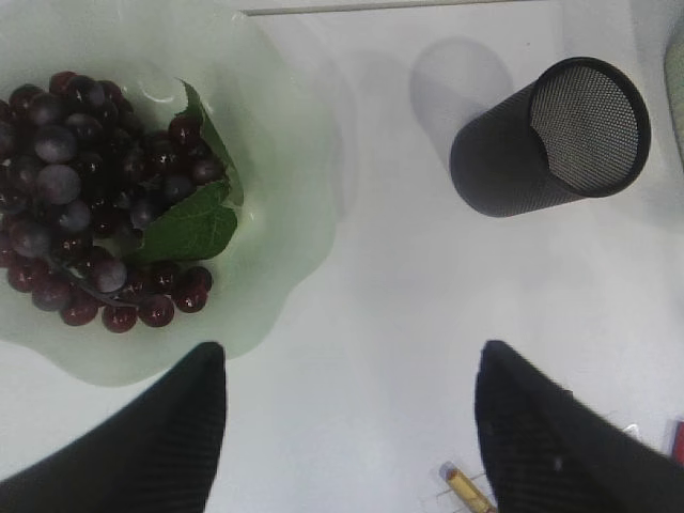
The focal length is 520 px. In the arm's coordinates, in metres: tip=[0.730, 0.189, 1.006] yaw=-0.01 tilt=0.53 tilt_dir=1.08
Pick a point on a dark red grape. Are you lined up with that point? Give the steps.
Dark red grape: pixel (155, 312)
Where the gripper would land: (259, 321)
Error right in the image: about -0.059 m
Error up in the image: about 0.006 m
Image right, in the arm's axes = (cos(yaw), sin(yaw)) = (cos(-0.01), sin(-0.01)) = (1.000, -0.010)
Image up, in the arm's axes = (-sin(yaw), cos(yaw)) = (0.010, 1.000)
Move = error right * image right + error up * image up = -0.059 * (1.000, -0.010) + 0.006 * (0.010, 1.000) = (-0.059, 0.007) m
Target = tip + move = (0.730, 0.189) + (-0.059, 0.007) = (0.671, 0.196) m
Distance to move = sqrt((-0.059)^2 + 0.007^2) = 0.059 m
Lined up (within 0.02 m)? 0.059 >= 0.02, so no
